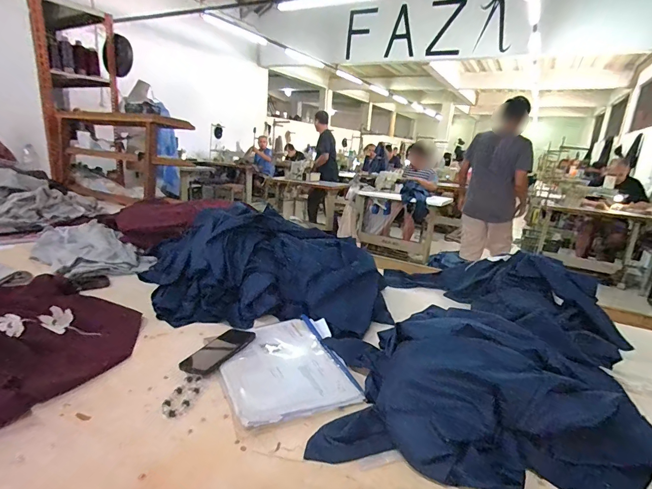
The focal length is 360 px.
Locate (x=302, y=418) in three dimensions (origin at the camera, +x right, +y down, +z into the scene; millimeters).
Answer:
(-39, 291, 603)

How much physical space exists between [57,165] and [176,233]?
4.452ft

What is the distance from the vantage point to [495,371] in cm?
57.5

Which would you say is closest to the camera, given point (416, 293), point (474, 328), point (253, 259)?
point (474, 328)

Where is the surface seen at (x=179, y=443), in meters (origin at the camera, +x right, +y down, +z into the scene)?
(-0.224, 0.305, 0.552)

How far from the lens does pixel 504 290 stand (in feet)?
3.282

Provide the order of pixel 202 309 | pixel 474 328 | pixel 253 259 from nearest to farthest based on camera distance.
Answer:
pixel 474 328 → pixel 202 309 → pixel 253 259

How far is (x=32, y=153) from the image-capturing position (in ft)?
6.354

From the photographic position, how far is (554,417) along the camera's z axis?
0.549 m

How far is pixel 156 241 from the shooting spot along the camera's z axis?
4.353ft

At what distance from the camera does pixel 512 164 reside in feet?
7.693

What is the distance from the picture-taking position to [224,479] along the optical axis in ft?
1.639

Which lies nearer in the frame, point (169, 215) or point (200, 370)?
point (200, 370)

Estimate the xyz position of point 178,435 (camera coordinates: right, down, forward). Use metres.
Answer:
(-0.231, 0.298, 0.564)

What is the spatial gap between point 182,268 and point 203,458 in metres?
0.673

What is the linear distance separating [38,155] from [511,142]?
2.801 metres

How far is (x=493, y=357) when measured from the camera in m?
0.593

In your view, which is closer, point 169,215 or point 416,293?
point 416,293

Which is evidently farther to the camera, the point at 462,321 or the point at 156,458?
the point at 462,321

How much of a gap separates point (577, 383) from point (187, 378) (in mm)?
667

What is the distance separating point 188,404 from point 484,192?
2.467 meters

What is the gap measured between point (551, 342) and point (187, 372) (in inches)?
30.01

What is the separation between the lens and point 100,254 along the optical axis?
1186 mm
